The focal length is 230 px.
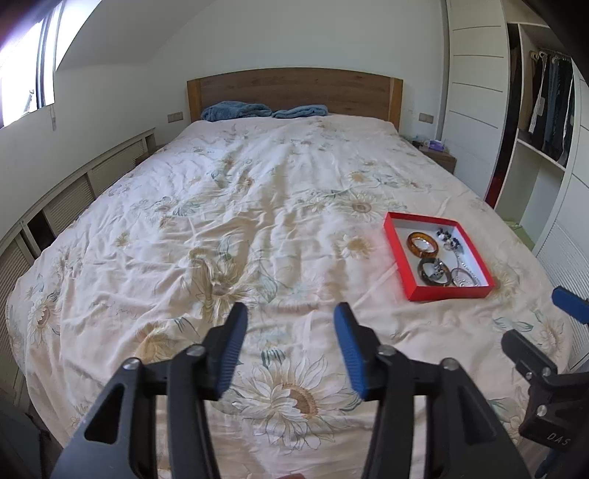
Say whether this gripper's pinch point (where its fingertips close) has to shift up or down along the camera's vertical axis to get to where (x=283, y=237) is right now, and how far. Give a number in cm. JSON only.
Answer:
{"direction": "up", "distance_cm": 5.5}

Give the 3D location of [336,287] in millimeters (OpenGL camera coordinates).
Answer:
(73, -64, -360)

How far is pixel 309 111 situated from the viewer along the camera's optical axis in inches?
53.30

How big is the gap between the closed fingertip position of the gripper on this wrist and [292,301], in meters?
0.214

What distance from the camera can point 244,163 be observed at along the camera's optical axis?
2.679 ft

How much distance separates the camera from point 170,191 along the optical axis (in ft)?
2.188

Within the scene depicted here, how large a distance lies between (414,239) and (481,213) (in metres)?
0.342

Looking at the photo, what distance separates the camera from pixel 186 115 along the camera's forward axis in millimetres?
1687

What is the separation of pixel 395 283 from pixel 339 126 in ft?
4.229

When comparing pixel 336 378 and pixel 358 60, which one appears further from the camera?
pixel 358 60

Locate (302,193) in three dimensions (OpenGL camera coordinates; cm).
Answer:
(3.0, 14.8, -60.4)

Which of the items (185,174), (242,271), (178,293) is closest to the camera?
(178,293)

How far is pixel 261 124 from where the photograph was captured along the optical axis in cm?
132.4

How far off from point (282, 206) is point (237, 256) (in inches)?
7.87

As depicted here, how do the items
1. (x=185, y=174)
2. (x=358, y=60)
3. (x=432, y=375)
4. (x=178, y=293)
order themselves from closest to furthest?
(x=432, y=375) < (x=178, y=293) < (x=185, y=174) < (x=358, y=60)

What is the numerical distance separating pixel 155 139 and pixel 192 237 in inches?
82.66

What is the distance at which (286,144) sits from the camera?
1.005 m

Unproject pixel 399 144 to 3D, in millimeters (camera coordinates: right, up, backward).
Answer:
(672, 645, -1188)

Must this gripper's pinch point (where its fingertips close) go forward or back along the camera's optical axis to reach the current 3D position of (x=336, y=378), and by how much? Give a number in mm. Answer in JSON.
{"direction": "forward", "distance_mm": 95}

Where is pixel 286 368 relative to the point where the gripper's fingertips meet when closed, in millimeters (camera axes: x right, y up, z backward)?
(-6, -112, -118)

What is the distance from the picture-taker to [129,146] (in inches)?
56.12

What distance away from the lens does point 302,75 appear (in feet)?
4.765

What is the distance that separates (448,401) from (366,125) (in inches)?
64.62

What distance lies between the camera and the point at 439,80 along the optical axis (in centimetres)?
134.2

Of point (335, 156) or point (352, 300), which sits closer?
point (352, 300)

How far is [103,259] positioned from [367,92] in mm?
2055

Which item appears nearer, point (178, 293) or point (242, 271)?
point (178, 293)
